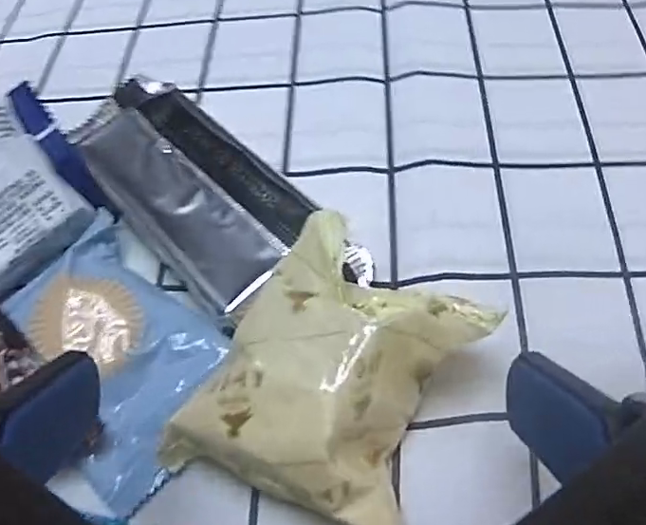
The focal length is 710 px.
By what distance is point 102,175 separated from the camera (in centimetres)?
22.9

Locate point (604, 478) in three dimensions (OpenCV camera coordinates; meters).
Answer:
(0.032, 0.025, 0.073)

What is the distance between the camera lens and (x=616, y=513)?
0.067 meters

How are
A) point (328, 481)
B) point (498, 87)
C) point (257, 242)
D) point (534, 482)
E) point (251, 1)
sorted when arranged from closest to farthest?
point (328, 481), point (534, 482), point (257, 242), point (498, 87), point (251, 1)

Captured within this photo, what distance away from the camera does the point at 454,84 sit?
265 mm

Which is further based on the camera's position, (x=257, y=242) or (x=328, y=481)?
(x=257, y=242)

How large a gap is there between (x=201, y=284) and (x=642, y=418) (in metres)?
0.142

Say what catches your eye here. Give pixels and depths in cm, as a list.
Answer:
- pale yellow packet (323,404): 15.9 cm

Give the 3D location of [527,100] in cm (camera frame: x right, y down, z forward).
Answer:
(7.9, -6.1, 25.7)

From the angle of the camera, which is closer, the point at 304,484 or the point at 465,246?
the point at 304,484

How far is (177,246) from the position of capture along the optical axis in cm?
21.2

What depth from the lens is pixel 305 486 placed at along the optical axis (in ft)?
0.521

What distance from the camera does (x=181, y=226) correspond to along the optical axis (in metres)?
0.215

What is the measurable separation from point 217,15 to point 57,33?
0.081 m

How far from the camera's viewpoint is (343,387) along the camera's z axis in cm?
16.0

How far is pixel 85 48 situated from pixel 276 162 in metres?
0.122

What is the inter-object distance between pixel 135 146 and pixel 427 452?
0.139 metres

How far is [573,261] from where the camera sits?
21.6 cm
